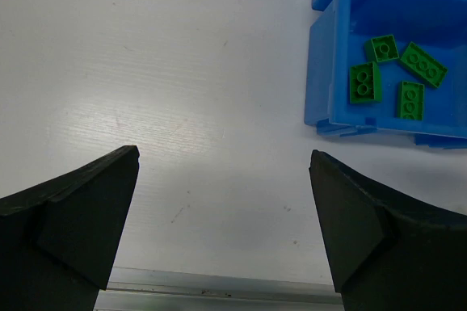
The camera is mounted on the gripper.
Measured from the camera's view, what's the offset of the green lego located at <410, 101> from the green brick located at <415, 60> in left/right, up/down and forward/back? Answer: left by 1.3 centimeters; down by 5.4 centimeters; back by 0.9 centimeters
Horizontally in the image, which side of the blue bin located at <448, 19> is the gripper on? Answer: left
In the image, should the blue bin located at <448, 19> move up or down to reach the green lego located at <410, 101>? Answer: down
